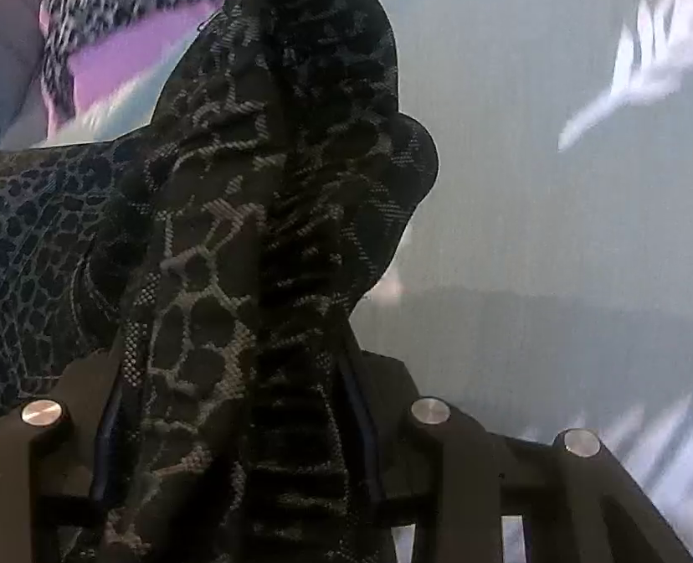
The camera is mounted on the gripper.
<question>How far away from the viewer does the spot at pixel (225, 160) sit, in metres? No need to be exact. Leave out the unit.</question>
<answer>0.09</answer>
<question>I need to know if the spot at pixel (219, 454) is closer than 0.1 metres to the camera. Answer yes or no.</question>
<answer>Yes.</answer>
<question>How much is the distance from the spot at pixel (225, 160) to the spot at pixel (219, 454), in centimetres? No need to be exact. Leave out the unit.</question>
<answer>5</answer>
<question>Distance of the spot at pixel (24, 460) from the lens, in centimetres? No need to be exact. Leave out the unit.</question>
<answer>6</answer>
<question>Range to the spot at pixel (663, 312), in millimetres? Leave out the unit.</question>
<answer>191</answer>
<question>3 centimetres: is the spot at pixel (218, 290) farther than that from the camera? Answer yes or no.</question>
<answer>Yes.</answer>
